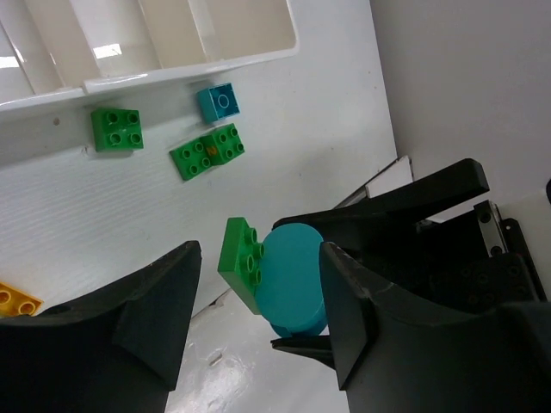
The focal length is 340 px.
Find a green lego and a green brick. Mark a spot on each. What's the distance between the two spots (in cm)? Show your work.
Green lego: pixel (242, 253), depth ~ 17.5 cm
Green brick: pixel (190, 158), depth ~ 32.1 cm
Gap in the image plane ~ 9.7 cm
Depth gap = 32.1 - 17.5 = 14.6 cm
Total distance = sqrt(gap in the image plane**2 + depth gap**2) = sqrt(9.7**2 + 14.6**2) = 17.5 cm
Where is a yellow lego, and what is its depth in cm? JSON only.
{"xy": [15, 303], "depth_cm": 21.6}
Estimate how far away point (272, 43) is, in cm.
32.0
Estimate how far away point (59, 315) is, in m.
0.07
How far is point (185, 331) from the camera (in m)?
0.12
